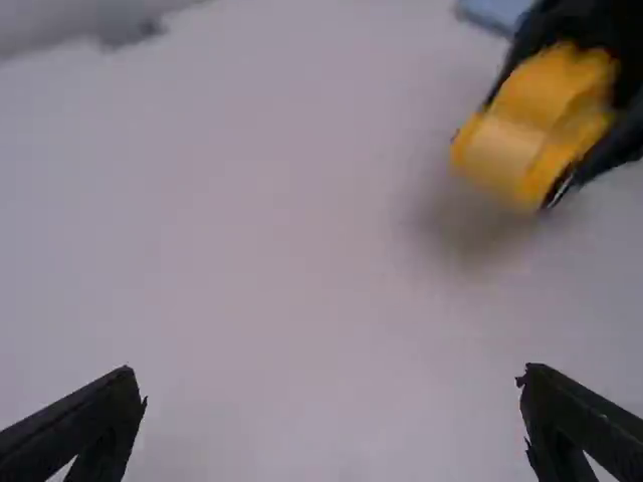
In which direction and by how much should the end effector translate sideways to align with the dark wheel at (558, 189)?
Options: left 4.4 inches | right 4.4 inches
right 4.4 inches

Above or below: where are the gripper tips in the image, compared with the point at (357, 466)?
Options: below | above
above

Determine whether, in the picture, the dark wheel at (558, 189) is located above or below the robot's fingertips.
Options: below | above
above

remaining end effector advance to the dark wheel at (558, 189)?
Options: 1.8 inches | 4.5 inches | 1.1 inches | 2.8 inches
4.5 inches

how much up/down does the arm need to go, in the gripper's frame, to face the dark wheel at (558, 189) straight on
up 0.5 inches

